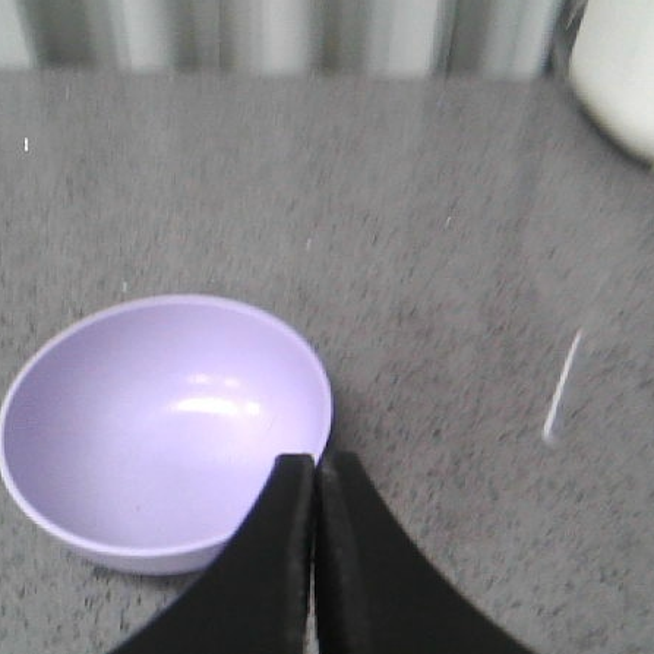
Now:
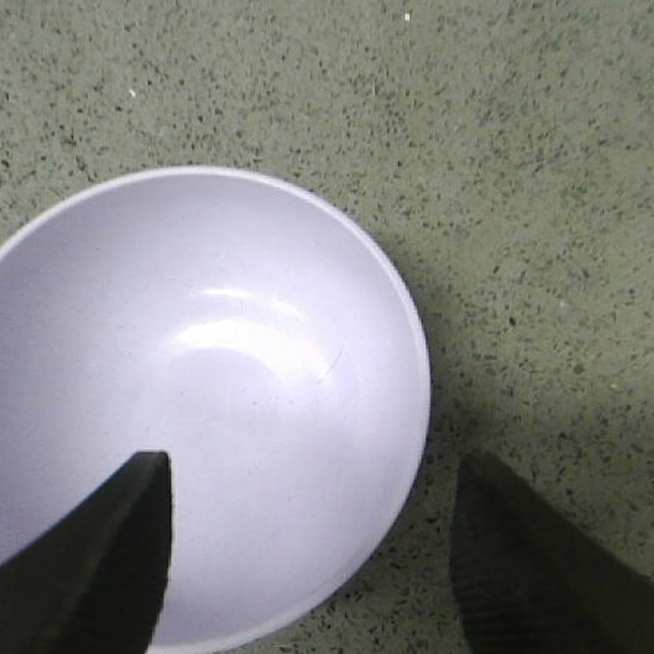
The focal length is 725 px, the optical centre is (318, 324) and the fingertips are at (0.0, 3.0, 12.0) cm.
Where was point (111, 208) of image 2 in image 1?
[121, 325]
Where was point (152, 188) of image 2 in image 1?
[151, 311]
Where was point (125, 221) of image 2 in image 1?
[130, 334]
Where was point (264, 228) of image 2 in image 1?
[224, 336]
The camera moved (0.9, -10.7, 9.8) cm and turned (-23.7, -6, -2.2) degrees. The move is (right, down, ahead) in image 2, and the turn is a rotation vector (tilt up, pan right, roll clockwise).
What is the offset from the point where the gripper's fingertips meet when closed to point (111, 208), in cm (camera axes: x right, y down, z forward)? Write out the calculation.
Match in image 1: (121, 325)
Lens distortion: small
Without the rotation = (121, 325) rotated by (23.7, 6, 2.2) degrees = (194, 4)
Disparity in y = 4 - 208 = -204 px
Pixels from centre = 4 - 324 = -320 px
Depth = (focal length * move down - pixels from centre * move ahead) / disparity = (725 * (-10.7) - (-320) * 9.8) / (-204) = (-7757.5 - (-3136)) / (-204) = -4621.5 / (-204) = 22.7 cm
Right of the camera = (x - centre x) * depth / focal length = (111 - 318) * 22.7 / 725 = -6.5 cm
Down from the camera = (y - centre y) * depth / focal length = (208 - 324) * 22.7 / 725 = -3.6 cm
From the fingertips = (right, down, depth) - fingertips = (-6.5, -3.6, 22.7) - (0.0, 3.0, 12.0) = (-6.5, -6.6, 10.7) cm
Is that point where the fingertips would close? no
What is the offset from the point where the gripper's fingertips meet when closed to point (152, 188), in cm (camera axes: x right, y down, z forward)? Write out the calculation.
Match in image 1: (151, 311)
Lens distortion: small
Without the rotation = (151, 311) rotated by (23.7, 6, 2.2) degrees = (224, -12)
Disparity in y = -12 - 188 = -200 px
Pixels from centre = -12 - 324 = -336 px
Depth = (focal length * move down - pixels from centre * move ahead) / disparity = (725 * (-10.7) - (-336) * 9.8) / (-200) = (-7757.5 - (-3292.8)) / (-200) = -4464.7 / (-200) = 22.3 cm
Right of the camera = (x - centre x) * depth / focal length = (152 - 318) * 22.3 / 725 = -5.1 cm
Down from the camera = (y - centre y) * depth / focal length = (188 - 324) * 22.3 / 725 = -4.2 cm
From the fingertips = (right, down, depth) - fingertips = (-5.1, -4.2, 22.3) - (0.0, 3.0, 12.0) = (-5.1, -7.2, 10.3) cm
Is that point where the fingertips would close? no
